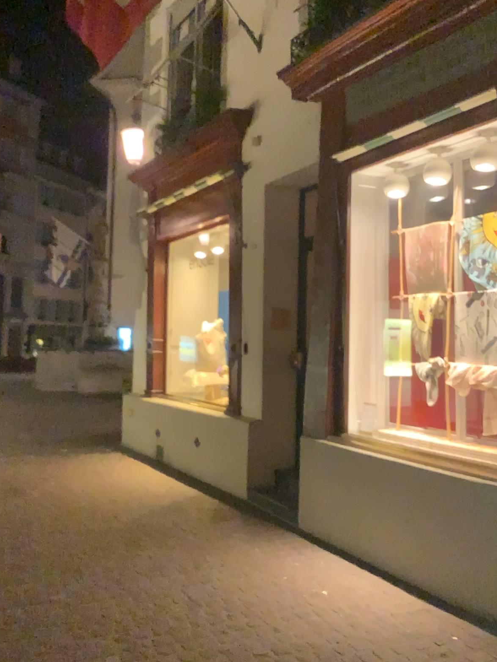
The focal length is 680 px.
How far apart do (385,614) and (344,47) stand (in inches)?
148

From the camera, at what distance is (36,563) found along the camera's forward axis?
441 cm

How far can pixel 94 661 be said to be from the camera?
10.5 ft

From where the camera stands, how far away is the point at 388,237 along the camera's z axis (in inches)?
196

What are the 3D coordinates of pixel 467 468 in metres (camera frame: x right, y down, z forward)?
(1.23, 0.77, 3.90)

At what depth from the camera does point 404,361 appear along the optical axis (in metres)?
4.90

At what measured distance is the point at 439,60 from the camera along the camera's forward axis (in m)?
4.23

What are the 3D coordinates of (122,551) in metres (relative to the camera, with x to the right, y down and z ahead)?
(-0.85, 1.47, 4.62)

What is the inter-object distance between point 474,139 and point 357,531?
262cm

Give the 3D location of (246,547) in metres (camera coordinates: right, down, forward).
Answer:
(-0.02, 1.46, 4.67)

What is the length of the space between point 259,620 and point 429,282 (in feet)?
7.93

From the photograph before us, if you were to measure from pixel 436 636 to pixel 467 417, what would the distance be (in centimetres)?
139

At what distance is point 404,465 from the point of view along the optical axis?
420 cm

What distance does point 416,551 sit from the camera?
408cm

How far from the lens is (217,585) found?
4.04m

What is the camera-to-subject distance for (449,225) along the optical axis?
4.45 meters
